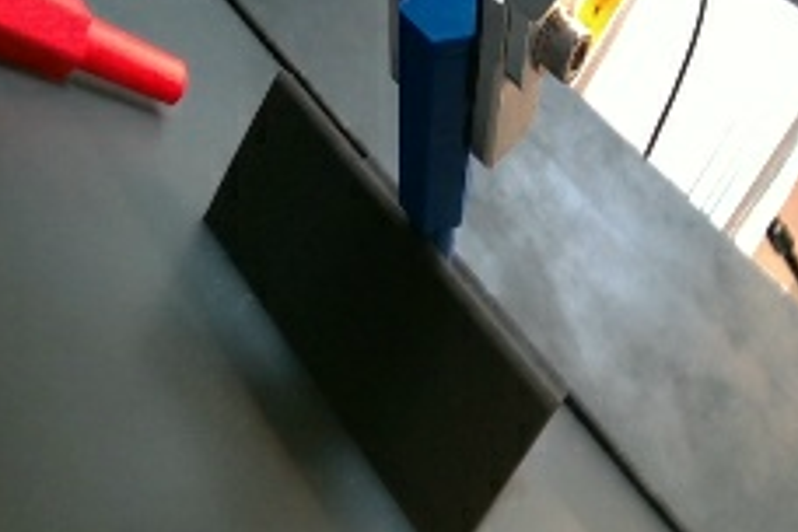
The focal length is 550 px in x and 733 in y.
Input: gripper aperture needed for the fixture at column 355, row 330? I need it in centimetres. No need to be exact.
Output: about 5 centimetres
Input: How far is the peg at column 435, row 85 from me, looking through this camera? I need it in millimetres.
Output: about 126 millimetres
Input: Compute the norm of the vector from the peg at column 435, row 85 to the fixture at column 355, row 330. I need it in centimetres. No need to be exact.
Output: about 7 centimetres
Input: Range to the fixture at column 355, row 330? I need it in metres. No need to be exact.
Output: about 0.17 metres
